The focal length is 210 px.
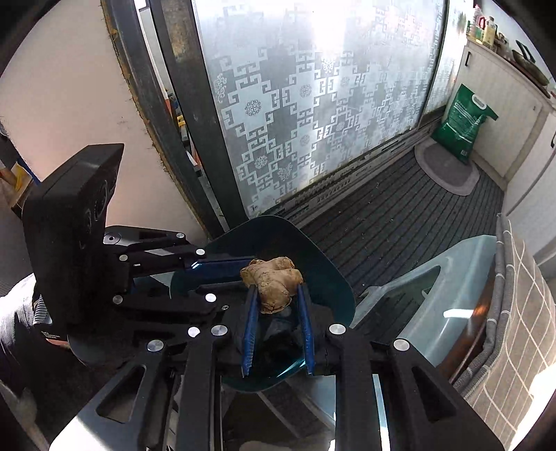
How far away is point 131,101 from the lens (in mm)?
145

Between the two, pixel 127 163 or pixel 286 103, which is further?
pixel 286 103

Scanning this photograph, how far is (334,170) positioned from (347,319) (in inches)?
17.72

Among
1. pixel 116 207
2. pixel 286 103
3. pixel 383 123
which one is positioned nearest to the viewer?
pixel 116 207

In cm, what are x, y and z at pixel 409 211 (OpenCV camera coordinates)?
(48.4, -8.4, 67.3)

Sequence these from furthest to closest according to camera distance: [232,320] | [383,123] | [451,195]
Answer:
1. [451,195]
2. [383,123]
3. [232,320]

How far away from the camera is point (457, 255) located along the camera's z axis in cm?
18.1

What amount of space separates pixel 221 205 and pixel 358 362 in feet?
1.255

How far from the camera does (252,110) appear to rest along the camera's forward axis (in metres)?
0.294

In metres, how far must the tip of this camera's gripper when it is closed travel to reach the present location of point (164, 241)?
0.102

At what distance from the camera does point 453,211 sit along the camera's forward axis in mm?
661

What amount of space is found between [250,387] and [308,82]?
1.589ft

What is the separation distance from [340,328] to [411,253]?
25.89 inches

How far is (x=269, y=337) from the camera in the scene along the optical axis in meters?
0.480

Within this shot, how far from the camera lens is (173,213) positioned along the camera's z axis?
11.48 inches

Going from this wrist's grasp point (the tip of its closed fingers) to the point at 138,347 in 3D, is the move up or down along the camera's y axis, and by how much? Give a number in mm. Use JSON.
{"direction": "down", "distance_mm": 25}

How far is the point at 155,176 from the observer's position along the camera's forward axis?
230 mm

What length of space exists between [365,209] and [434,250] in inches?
11.63

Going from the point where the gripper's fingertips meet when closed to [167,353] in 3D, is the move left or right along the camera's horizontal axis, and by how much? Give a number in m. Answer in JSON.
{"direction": "left", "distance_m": 0.043}

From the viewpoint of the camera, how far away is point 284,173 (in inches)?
18.21

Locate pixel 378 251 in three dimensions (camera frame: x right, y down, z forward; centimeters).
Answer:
(31.2, 5.4, 60.7)

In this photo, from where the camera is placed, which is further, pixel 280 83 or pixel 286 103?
pixel 286 103

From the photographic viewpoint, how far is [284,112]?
0.333 meters

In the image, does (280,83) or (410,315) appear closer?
(280,83)

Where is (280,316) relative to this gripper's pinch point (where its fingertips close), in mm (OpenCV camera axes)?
(7, 171, 380)

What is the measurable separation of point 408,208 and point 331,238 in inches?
13.30

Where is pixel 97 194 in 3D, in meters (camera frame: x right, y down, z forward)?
(-0.093, -0.021, 0.080)
